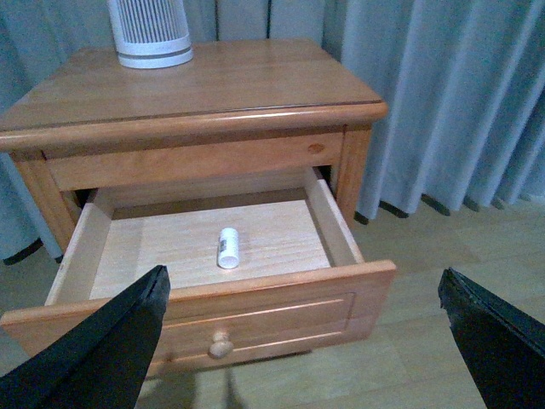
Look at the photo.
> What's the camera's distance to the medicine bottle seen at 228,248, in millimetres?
It's roughly 462 mm from the lens.
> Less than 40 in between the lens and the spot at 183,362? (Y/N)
Y
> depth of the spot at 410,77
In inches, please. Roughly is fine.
The depth is 32 in.
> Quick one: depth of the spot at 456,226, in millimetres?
Roughly 1023 mm.
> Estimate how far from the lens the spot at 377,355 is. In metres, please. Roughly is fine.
0.69 m, roughly.
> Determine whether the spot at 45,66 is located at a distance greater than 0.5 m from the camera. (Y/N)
Y
